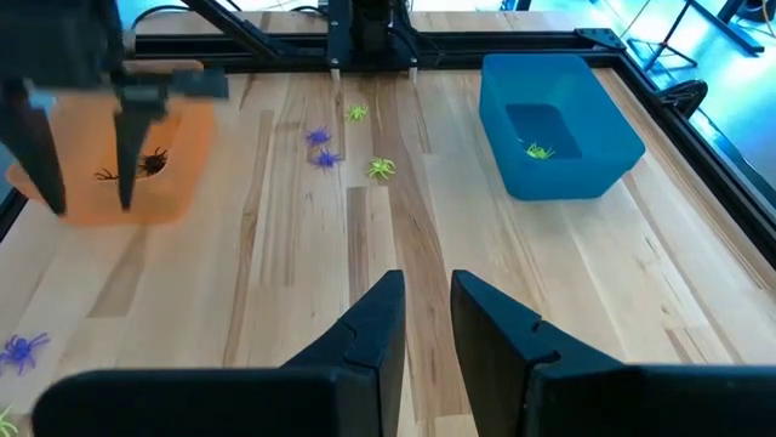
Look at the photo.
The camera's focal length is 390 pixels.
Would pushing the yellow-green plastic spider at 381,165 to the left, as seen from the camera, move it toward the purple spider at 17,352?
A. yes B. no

A. yes

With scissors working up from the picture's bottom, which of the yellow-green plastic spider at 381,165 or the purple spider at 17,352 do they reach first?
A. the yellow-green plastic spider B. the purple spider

B. the purple spider

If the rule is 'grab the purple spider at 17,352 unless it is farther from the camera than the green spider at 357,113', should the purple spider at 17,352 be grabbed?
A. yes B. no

A. yes

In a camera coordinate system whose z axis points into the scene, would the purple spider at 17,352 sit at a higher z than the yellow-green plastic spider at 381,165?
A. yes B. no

B. no

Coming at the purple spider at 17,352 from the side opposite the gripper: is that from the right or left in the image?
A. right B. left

B. left

